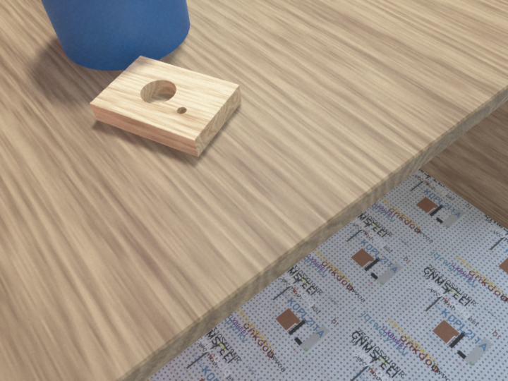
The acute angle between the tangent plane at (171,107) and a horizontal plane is 0 deg.
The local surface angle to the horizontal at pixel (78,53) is 89 deg.
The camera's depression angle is 52 deg.
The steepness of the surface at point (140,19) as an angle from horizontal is 90 deg.
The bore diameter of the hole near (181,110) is 0.4 inches.
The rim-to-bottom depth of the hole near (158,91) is 0.7 inches.
